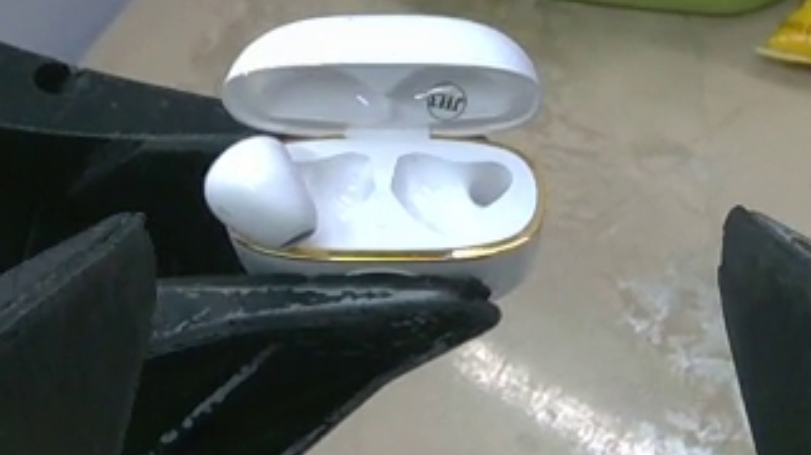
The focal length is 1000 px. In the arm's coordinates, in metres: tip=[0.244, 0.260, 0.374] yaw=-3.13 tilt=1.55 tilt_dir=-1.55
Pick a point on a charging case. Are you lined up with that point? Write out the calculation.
Charging case: at (385, 104)
Going straight down, the gripper lands at: (456, 266)
Gap right in the picture ≈ -0.008 m
Gap up in the picture ≈ 0.025 m
Picture right, in the arm's axes = (cos(yaw), sin(yaw)) = (cos(-3.13), sin(-3.13)) = (-1.000, -0.012)
Picture up, in the arm's axes = (-sin(yaw), cos(yaw)) = (0.012, -1.000)
Move = gap right * picture right + gap up * picture up = -0.008 * (-1.000, -0.012) + 0.025 * (0.012, -1.000) = (0.008, -0.025) m
Target = tip + move = (0.244, 0.260) + (0.008, -0.025) = (0.252, 0.235) m
Distance to move = sqrt(0.008^2 + (-0.025)^2) = 0.026 m
Lined up (within 0.02 m)? 0.026 >= 0.02, so no
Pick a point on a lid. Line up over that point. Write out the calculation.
Lid: at (334, 74)
Going straight down, the gripper lands at: (456, 266)
Gap right in the picture ≈ -0.012 m
Gap up in the picture ≈ 0.025 m
Picture right, in the arm's axes = (cos(yaw), sin(yaw)) = (cos(-3.13), sin(-3.13)) = (-1.000, -0.012)
Picture up, in the arm's axes = (-sin(yaw), cos(yaw)) = (0.012, -1.000)
Move = gap right * picture right + gap up * picture up = -0.012 * (-1.000, -0.012) + 0.025 * (0.012, -1.000) = (0.012, -0.025) m
Target = tip + move = (0.244, 0.260) + (0.012, -0.025) = (0.256, 0.235) m
Distance to move = sqrt(0.012^2 + (-0.025)^2) = 0.028 m
Lined up already (within 0.02 m)? 0.028 >= 0.02, so no
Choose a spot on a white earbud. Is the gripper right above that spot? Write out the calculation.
White earbud: at (256, 193)
Going straight down, the gripper lands at: (456, 266)
Gap right in the picture ≈ -0.025 m
Gap up in the picture ≈ 0.006 m
Picture right, in the arm's axes = (cos(yaw), sin(yaw)) = (cos(-3.13), sin(-3.13)) = (-1.000, -0.012)
Picture up, in the arm's axes = (-sin(yaw), cos(yaw)) = (0.012, -1.000)
Move = gap right * picture right + gap up * picture up = -0.025 * (-1.000, -0.012) + 0.006 * (0.012, -1.000) = (0.025, -0.006) m
Target = tip + move = (0.244, 0.260) + (0.025, -0.006) = (0.269, 0.254) m
Distance to move = sqrt(0.025^2 + (-0.006)^2) = 0.026 m
Lined up (within 0.02 m)? 0.026 >= 0.02, so no
